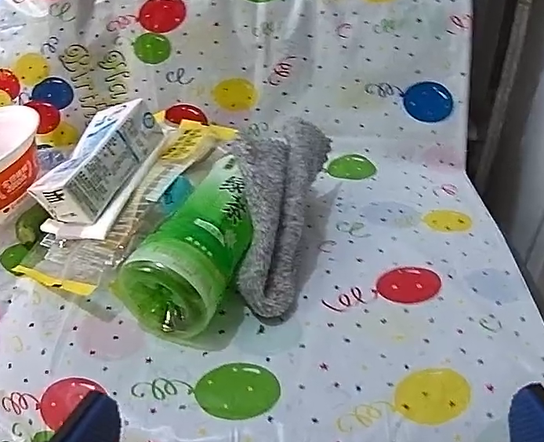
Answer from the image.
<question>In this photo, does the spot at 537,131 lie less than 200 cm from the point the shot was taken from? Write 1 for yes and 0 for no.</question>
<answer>1</answer>
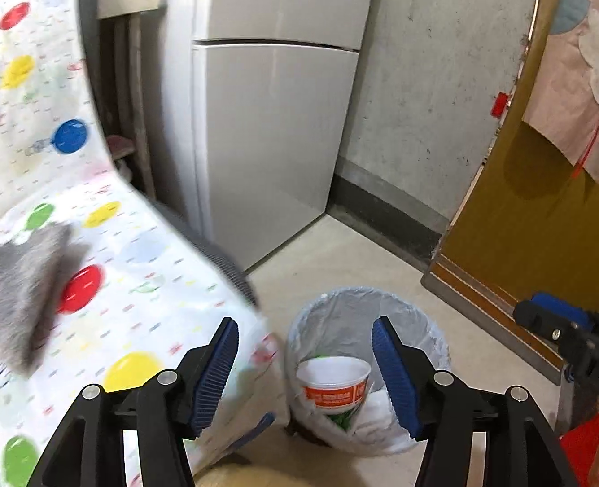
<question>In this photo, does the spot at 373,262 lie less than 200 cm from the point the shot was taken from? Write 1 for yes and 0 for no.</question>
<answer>1</answer>
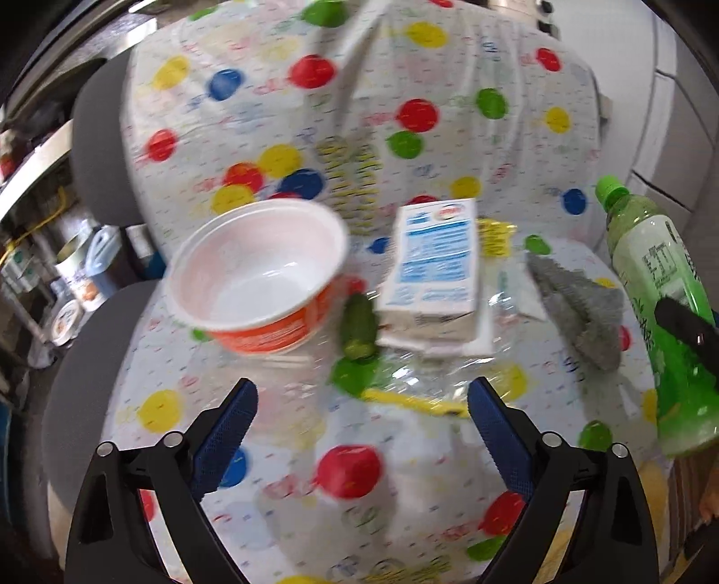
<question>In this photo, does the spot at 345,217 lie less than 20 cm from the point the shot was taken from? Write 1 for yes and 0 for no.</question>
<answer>0</answer>
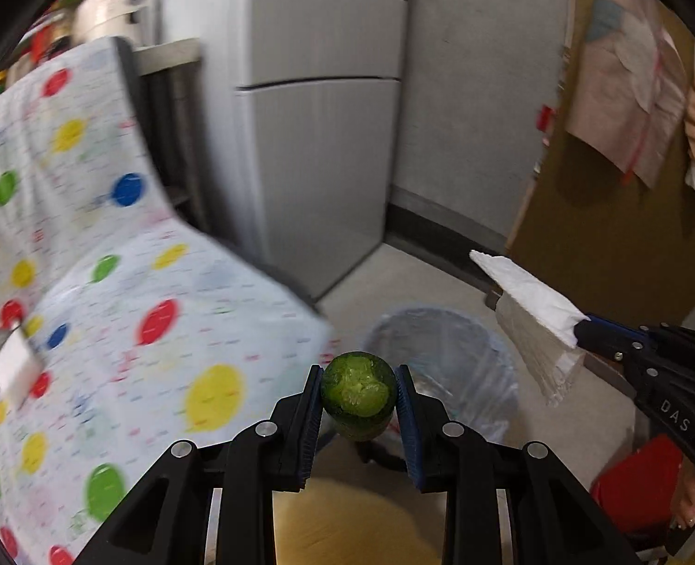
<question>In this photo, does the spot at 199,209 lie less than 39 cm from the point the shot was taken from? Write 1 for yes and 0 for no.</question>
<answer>0</answer>
